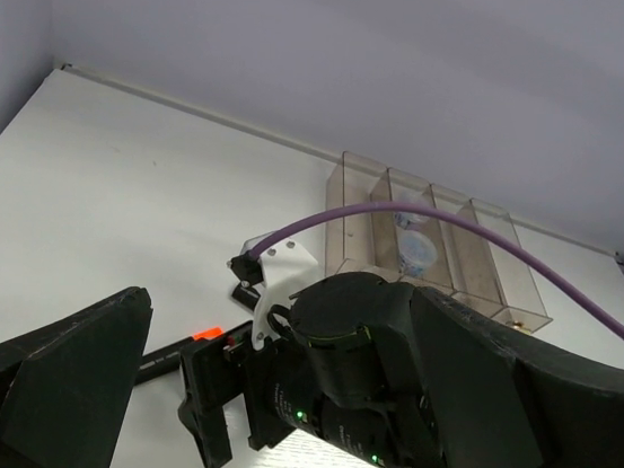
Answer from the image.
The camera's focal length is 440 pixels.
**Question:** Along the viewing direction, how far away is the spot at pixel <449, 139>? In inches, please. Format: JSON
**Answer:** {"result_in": 30.0}

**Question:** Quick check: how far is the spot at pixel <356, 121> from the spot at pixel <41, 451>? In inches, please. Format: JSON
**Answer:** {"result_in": 27.8}

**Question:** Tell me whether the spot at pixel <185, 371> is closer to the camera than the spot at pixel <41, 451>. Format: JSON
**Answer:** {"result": false}

